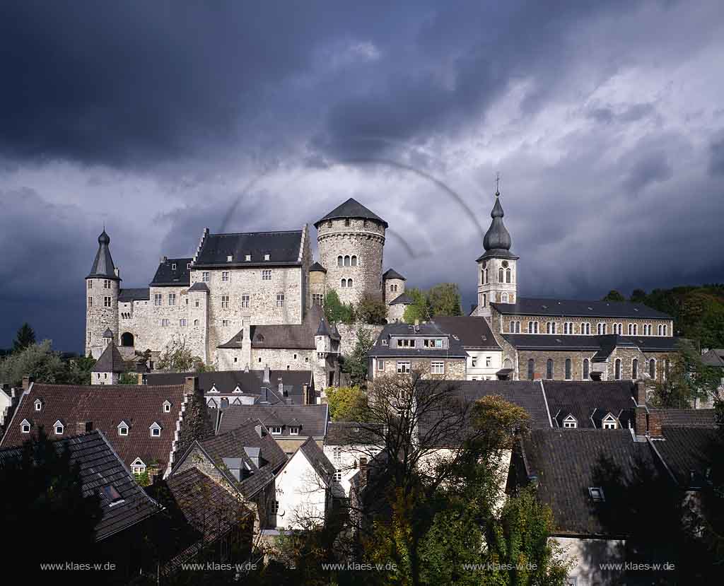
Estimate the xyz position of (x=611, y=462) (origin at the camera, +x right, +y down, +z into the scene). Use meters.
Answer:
(10.91, 7.41, 24.73)

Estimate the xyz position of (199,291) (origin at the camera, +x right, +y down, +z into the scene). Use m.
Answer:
(-22.73, -0.20, 79.38)

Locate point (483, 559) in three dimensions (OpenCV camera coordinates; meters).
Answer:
(3.35, 7.36, 15.64)

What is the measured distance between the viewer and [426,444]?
28328 millimetres

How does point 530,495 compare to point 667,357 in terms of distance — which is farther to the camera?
point 667,357

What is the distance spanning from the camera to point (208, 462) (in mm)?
26000

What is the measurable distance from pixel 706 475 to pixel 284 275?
6194 cm

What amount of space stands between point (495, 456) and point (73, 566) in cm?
2189

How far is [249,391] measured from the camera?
58781mm

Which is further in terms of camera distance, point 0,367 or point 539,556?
point 0,367

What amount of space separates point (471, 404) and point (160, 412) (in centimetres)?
2075

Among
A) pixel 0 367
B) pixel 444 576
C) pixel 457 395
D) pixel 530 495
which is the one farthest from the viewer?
pixel 0 367

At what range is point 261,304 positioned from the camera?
3110 inches

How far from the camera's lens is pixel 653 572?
68.1 ft

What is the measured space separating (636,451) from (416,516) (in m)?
12.9

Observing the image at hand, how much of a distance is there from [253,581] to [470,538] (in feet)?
21.5

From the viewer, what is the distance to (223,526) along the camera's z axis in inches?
688

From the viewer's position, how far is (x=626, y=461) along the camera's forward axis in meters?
25.0

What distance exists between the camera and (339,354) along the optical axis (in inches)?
2805

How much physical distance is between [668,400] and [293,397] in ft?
139

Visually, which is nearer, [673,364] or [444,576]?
[444,576]

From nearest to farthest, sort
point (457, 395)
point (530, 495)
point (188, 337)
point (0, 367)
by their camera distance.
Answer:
point (530, 495) → point (457, 395) → point (0, 367) → point (188, 337)

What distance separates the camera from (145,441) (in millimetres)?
30562
